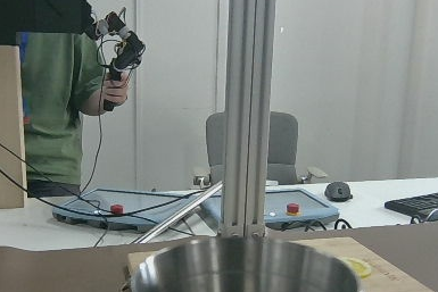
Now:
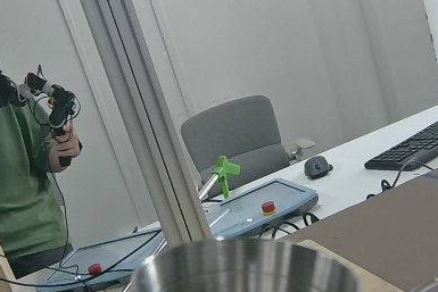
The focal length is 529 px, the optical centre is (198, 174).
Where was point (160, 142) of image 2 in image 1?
[252, 105]
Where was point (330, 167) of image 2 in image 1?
[350, 196]
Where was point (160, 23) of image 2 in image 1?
[221, 16]
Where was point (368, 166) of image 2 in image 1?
[387, 205]
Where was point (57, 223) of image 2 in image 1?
[76, 161]
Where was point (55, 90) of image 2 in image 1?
[130, 36]
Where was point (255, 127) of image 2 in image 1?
[276, 142]
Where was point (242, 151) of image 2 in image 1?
hidden
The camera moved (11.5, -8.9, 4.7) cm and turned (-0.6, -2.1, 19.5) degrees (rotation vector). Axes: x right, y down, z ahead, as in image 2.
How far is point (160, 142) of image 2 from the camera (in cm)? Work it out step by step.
In image 1: (252, 105)
Lens distortion: small
With the camera's turn undone = (252, 105) rotated by (0.6, 2.1, -19.5) degrees = (244, 82)
Disparity in x = 244 - 160 = 84 px
Pixels from centre = 244 - 198 = 46 px
Depth = (focal length * move right - pixels from centre * move ahead) / disparity = (529 * 11.5 - 46 * 4.7) / 84 = (6083.5 - 216.2) / 84 = 5867.3 / 84 = 69.8 cm
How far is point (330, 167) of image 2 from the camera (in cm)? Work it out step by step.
In image 1: (350, 196)
Lens distortion: small
With the camera's turn undone = (350, 196) rotated by (0.6, 2.1, -19.5) degrees = (369, 135)
Disparity in x = 369 - 330 = 39 px
Pixels from centre = 369 - 198 = 171 px
Depth = (focal length * move right - pixels from centre * move ahead) / disparity = (529 * 11.5 - 171 * 4.7) / 39 = (6083.5 - 803.7) / 39 = 5279.8 / 39 = 135.4 cm
